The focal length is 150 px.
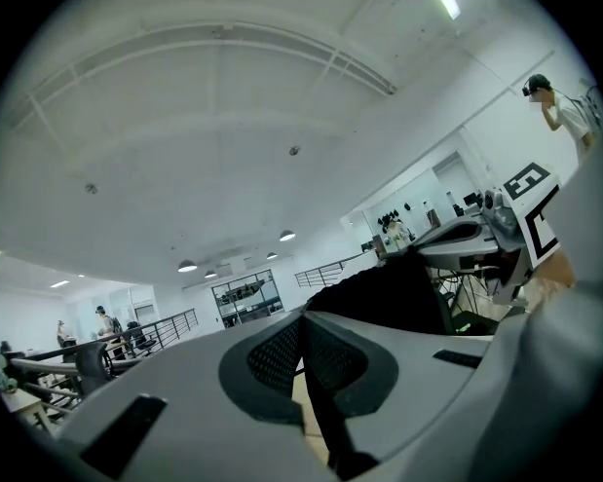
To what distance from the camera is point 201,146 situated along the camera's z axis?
1834 millimetres

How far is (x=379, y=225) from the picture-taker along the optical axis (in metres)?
4.795

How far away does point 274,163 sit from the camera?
2.821 m

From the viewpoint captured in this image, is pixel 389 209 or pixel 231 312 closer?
pixel 389 209

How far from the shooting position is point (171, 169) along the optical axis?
1879 mm

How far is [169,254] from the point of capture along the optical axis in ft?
12.107

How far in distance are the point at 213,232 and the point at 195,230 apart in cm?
59.3

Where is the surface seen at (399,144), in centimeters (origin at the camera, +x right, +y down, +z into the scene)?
(179.0, -174.7, 210.3)

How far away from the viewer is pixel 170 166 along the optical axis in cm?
182.3

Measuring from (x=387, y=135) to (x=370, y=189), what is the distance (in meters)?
1.150

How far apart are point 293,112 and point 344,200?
2.369 metres

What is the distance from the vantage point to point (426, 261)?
0.509 feet

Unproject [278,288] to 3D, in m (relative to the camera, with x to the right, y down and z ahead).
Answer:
(-1.165, 2.394, 7.113)

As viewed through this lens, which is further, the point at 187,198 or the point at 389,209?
the point at 389,209

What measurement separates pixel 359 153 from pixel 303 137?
1.253 m

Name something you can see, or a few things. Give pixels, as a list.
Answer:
- bag (396, 294)
- black drawstring (321, 421)

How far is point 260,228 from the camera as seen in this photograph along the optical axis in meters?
5.111

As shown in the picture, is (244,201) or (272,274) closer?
(244,201)
